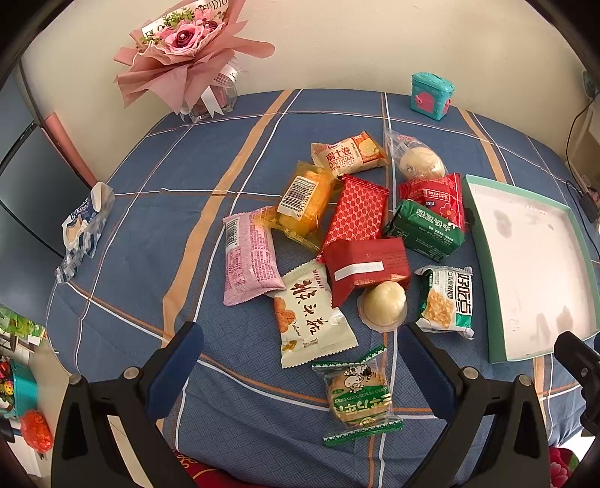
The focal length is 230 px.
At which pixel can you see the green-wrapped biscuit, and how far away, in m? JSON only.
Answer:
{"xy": [358, 394], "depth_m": 0.151}

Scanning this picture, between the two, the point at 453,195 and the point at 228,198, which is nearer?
the point at 453,195

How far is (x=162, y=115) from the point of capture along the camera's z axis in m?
0.530

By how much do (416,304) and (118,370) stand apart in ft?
1.146

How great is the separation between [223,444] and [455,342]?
0.236 meters

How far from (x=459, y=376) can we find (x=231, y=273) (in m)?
0.192

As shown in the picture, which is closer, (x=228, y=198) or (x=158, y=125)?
(x=228, y=198)

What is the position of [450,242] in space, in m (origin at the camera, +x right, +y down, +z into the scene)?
(0.143, -0.015, 0.183)

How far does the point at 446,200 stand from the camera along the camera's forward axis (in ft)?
0.649

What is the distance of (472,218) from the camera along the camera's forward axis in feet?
0.704

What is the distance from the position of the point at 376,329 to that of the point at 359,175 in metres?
0.194

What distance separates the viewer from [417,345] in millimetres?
83

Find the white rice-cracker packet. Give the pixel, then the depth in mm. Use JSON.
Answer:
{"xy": [311, 315], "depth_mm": 190}

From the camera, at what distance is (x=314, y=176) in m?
0.231

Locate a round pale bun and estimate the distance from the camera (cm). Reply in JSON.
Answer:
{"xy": [383, 306], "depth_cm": 17.3}

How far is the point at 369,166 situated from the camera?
27.7 cm

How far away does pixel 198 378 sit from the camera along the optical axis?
0.183 m

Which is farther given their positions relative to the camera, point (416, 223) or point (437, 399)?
point (416, 223)

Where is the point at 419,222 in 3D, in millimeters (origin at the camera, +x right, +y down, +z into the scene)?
(110, -32, 190)

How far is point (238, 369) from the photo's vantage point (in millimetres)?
189
